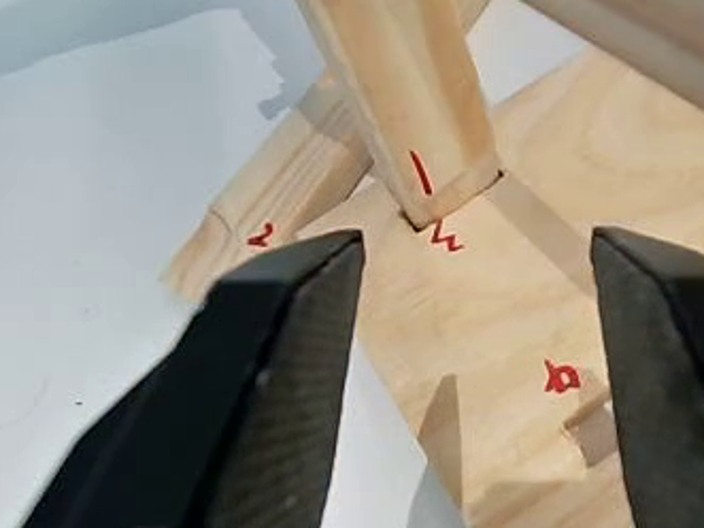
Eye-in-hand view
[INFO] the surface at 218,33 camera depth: 35.0cm
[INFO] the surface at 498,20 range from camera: 28.3cm
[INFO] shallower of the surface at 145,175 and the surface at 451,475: the surface at 451,475
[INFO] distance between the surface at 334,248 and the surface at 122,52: 31.8cm
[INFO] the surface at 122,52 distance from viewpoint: 36.8cm
